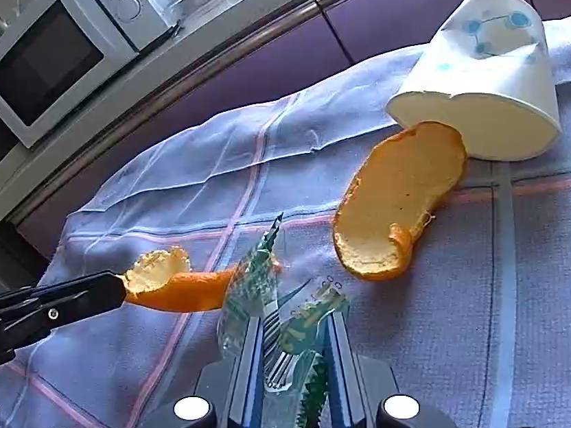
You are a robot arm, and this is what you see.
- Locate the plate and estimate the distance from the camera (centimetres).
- I can't see the plate here.
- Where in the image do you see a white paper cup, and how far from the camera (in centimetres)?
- (488,88), 15.5 centimeters
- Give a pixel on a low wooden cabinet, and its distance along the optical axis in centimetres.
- This photo doesn't show any low wooden cabinet.
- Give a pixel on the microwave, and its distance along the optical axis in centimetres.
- (56,60), 73.7 centimeters
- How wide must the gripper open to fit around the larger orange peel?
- Something like 3.9 centimeters.
